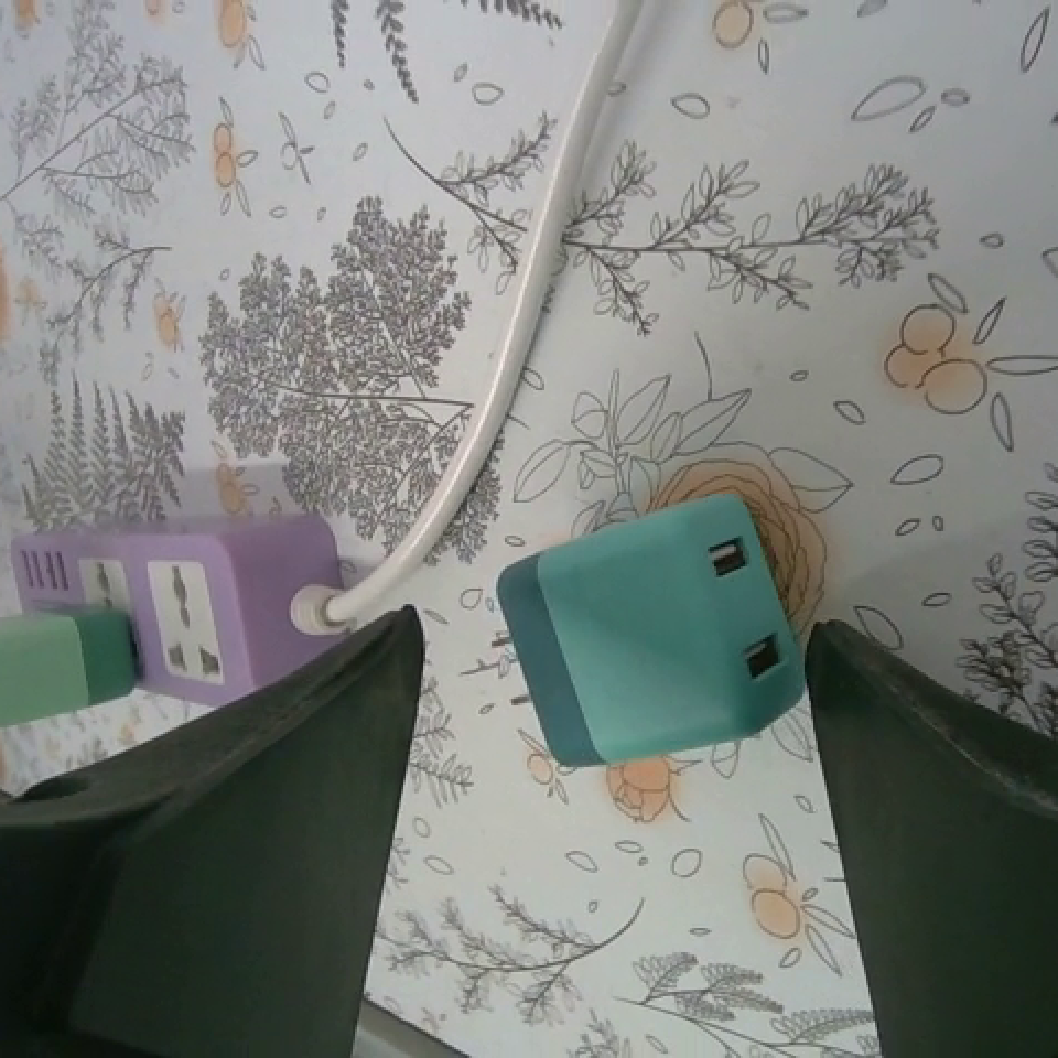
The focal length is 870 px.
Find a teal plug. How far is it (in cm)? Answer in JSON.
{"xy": [653, 640], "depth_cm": 14.4}
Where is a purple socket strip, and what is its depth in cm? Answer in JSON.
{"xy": [179, 596], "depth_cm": 23.8}
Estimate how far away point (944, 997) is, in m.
0.09
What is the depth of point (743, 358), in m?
0.15
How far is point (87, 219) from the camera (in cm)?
29.8
